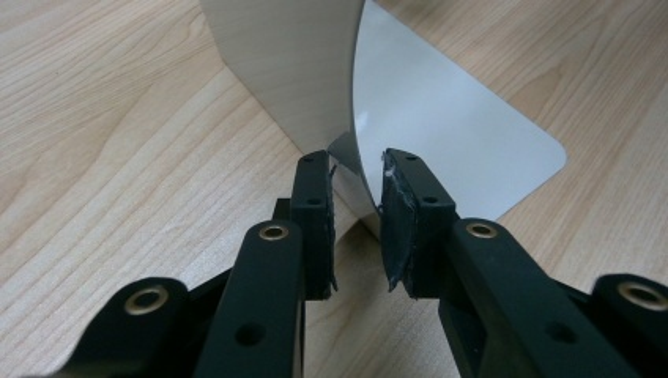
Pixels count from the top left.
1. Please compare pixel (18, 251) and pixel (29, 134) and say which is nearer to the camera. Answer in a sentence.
Of pixel (18, 251) and pixel (29, 134), nearest the camera position is pixel (18, 251).
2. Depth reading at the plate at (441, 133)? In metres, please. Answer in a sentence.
Seen from the camera, the plate at (441, 133) lies at a depth of 0.138m.
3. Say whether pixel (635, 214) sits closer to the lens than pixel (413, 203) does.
No
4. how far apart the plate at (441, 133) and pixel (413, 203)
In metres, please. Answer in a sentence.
The Euclidean distance from the plate at (441, 133) to pixel (413, 203) measures 0.075m.
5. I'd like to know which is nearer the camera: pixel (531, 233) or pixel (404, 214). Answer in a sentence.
Between pixel (531, 233) and pixel (404, 214), the one that comes first in depth is pixel (404, 214).
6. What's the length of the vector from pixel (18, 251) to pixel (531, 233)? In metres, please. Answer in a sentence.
Measured point to point, pixel (18, 251) and pixel (531, 233) are 0.177m apart.
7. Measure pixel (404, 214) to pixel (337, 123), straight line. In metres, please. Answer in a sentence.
The distance separating pixel (404, 214) and pixel (337, 123) is roughly 0.029m.
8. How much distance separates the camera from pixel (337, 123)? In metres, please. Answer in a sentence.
Relative to the camera, pixel (337, 123) sits at a depth of 0.088m.
